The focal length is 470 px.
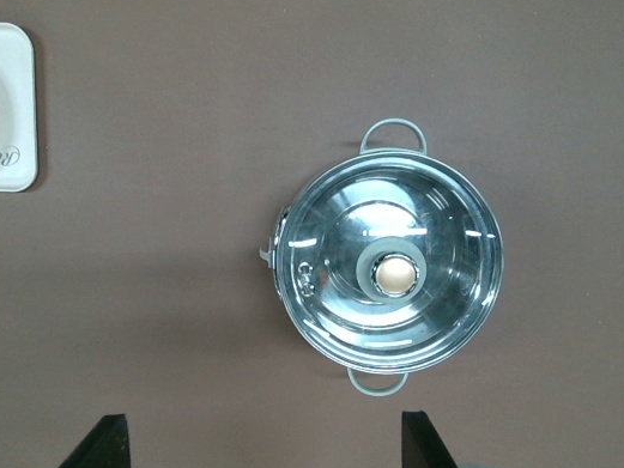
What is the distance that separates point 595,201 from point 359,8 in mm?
394

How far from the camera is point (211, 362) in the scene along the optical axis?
0.65 metres

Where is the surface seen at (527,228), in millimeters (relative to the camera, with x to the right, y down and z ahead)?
(284, -7, 619)

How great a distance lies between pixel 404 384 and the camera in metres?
0.65

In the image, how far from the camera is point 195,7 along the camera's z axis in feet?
1.98

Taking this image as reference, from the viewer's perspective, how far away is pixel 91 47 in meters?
0.61

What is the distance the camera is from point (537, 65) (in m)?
0.60

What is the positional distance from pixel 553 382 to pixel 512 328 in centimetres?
9.8

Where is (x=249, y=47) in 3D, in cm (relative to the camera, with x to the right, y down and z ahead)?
(-8.1, -24.2, 60.6)

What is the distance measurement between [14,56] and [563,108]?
2.366ft

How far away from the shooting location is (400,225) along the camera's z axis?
0.58 metres

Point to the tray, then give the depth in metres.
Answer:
(17, 107), 0.616 metres

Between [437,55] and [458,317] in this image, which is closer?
[458,317]

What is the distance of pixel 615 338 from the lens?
631 millimetres

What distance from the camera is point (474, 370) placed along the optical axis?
2.097 ft

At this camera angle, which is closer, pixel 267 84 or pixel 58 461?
pixel 267 84

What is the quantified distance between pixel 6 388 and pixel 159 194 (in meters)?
0.38

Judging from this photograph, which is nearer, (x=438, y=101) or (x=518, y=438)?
(x=438, y=101)
